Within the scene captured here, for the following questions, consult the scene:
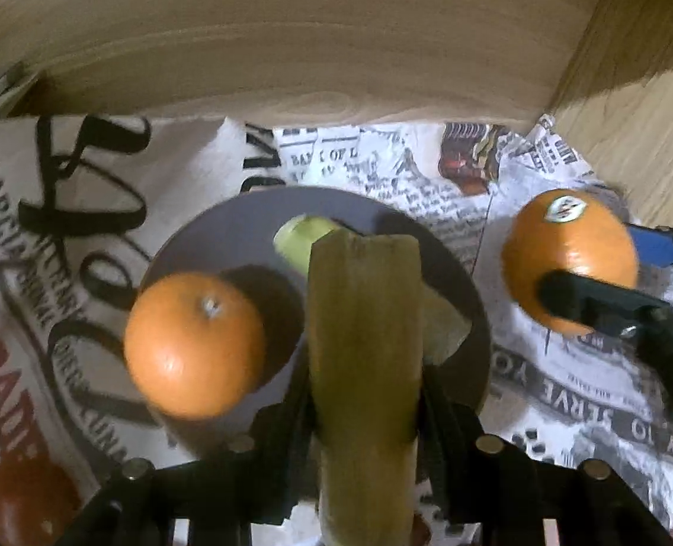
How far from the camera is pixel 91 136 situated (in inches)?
5.32

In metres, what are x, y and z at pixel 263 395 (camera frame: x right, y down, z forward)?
(-0.036, 0.059, 0.167)

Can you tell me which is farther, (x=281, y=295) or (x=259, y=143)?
(x=259, y=143)

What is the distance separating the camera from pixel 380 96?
0.28 m

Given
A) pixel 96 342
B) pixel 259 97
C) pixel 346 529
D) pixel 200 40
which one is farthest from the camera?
pixel 259 97

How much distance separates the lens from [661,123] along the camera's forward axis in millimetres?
228

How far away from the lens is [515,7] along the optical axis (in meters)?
0.24

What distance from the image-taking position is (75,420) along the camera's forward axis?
5.49 inches

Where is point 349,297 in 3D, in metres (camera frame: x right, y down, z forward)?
(0.004, 0.007, 0.103)

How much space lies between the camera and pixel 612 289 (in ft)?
0.32

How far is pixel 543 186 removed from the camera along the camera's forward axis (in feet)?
1.21

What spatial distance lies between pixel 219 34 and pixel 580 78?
0.37 meters

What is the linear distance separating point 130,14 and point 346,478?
263mm

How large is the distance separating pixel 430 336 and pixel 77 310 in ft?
0.65

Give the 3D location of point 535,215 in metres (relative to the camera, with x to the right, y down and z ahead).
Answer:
(0.080, -0.024, 0.131)

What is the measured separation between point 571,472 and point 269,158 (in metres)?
0.26

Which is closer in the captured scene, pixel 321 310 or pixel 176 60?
pixel 321 310

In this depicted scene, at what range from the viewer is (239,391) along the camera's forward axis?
0.14 m

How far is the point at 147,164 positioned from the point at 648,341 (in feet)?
0.79

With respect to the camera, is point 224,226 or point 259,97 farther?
point 259,97

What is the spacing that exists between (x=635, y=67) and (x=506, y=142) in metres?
0.19

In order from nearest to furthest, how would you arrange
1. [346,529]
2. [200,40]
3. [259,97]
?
[346,529] → [200,40] → [259,97]

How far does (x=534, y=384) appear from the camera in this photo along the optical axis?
0.643 ft
